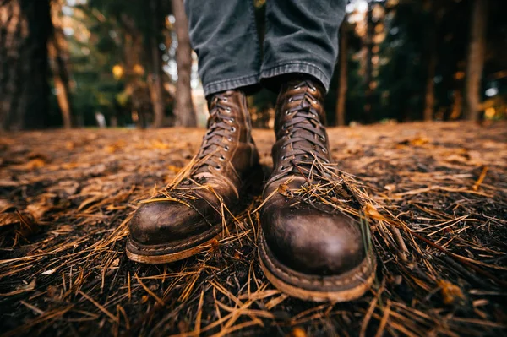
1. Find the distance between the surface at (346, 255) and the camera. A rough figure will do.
24 cm
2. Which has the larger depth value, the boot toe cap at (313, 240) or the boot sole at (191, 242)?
the boot sole
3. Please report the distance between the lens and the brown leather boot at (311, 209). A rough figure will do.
27 cm
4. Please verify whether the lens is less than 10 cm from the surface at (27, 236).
no
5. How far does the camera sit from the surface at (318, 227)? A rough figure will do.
25 cm
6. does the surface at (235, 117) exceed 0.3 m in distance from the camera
yes
